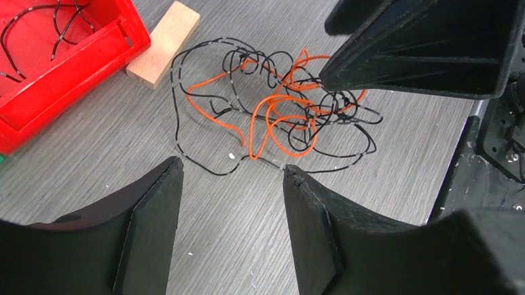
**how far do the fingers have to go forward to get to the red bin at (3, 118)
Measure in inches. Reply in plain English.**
1.2 inches.

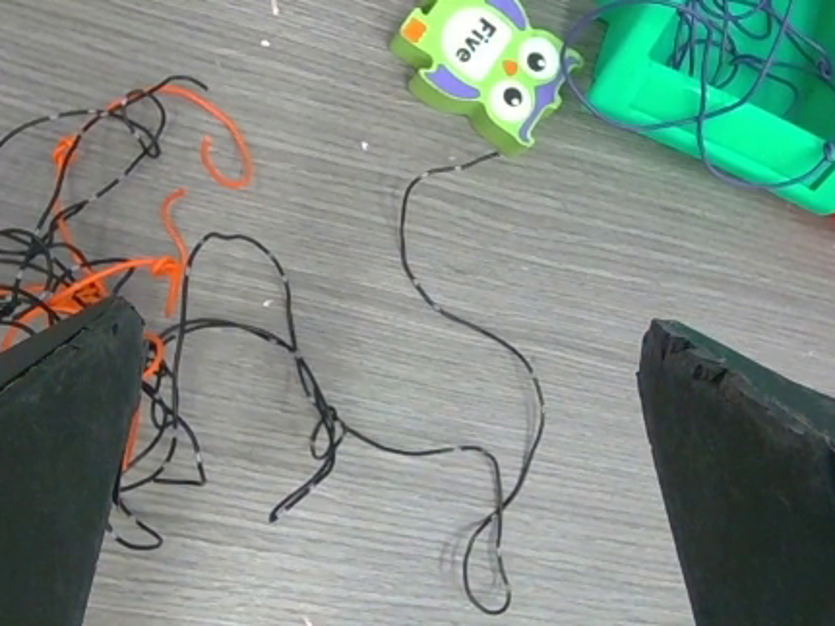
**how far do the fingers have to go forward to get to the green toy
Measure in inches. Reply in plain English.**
7.0 inches.

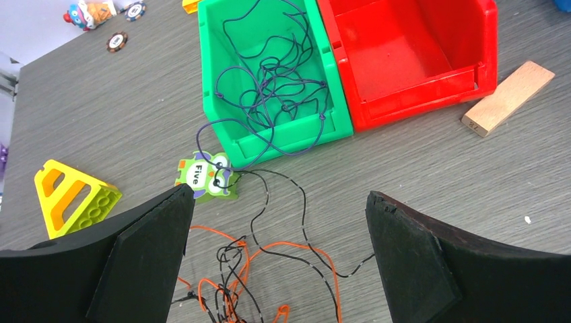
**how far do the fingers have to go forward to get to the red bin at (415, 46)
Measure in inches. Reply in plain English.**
8.2 inches.

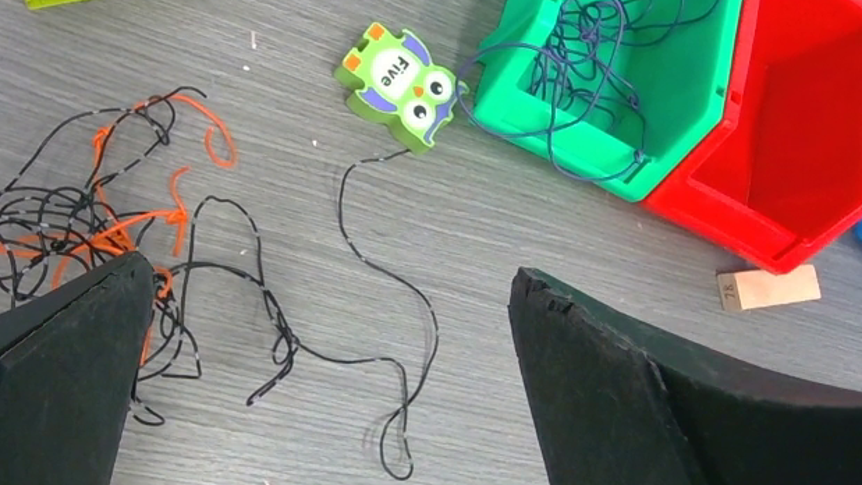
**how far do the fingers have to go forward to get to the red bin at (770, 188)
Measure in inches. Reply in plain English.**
7.4 inches.

